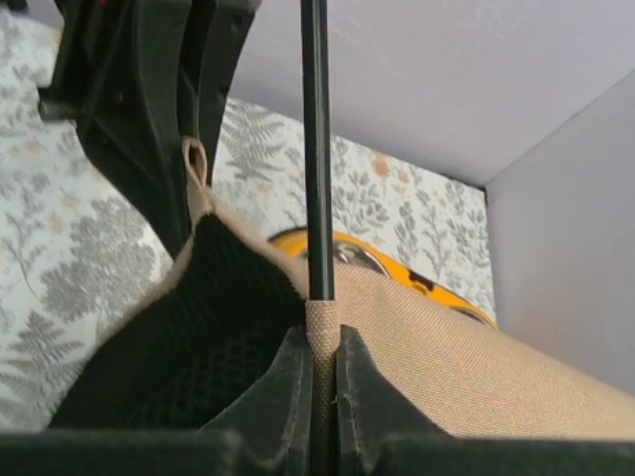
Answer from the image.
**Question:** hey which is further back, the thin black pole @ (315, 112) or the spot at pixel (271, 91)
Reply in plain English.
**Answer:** That's the spot at pixel (271, 91).

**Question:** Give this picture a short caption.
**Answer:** Black rod against beige fabric

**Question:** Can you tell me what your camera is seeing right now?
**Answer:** I see a thin black rod and beige fabric close to the camera, with black gripper parts, a yellow-orange and black object behind the fabric, and a patterned surface next to pale walls.

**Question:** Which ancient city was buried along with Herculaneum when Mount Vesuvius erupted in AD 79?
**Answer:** Pompeii was buried along with Herculaneum in that eruption.

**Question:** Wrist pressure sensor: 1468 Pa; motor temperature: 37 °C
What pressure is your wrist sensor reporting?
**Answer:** My wrist sensor is reporting a pressure of 1468 Pa.

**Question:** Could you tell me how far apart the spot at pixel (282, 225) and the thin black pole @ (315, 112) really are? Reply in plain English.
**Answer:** About 528 mm, straight-line.

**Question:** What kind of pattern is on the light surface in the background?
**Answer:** A grey floral or leafy print

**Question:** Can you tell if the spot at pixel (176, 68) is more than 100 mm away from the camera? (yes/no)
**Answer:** yes

